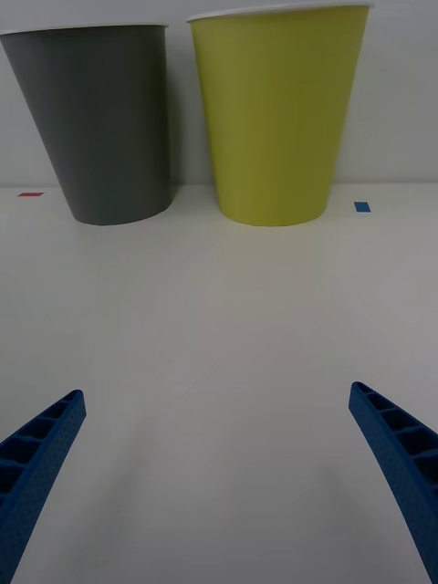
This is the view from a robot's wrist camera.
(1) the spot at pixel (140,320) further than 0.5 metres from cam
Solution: no
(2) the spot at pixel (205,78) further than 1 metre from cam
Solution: no
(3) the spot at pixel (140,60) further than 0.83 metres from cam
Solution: no
